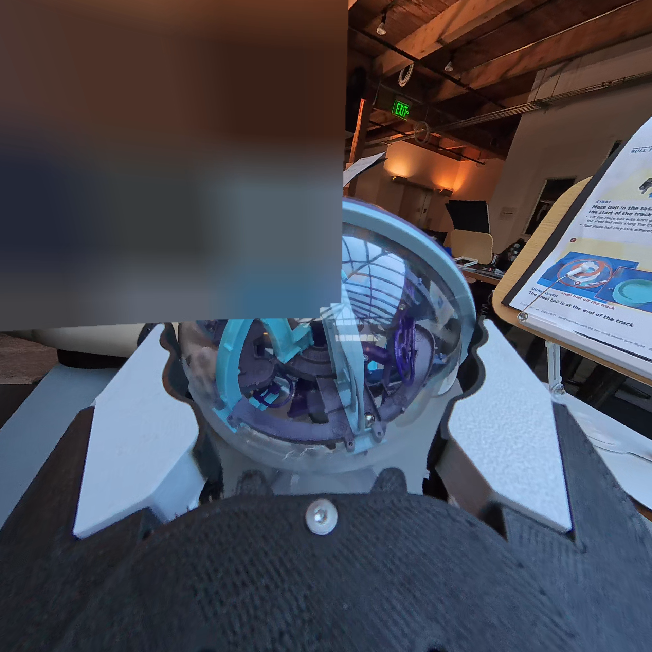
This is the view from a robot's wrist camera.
> How far is the spot at <394, 236> from me, looking through this camera?
0.116 m.
> Tell me the depth offset from the spot at <134, 442> to the spot at <470, 238>.
1.988 m.
> From the viewpoint of this shot, is the spot at <627, 236> under 0.15 m away? Answer yes or no.
No.
> Does the spot at <612, 426> appear closer to the camera than the spot at <594, 70> in this picture? Answer yes or no.
Yes.
> i need the depth for the spot at <648, 31>
3.076 m.
> Report the point-to-point distance between the spot at <648, 31> and the spot at <594, 70>.
0.471 m.
> Find the real distance, not the image one, between the spot at <470, 238> and the spot at <627, 236>.
1.944 m.
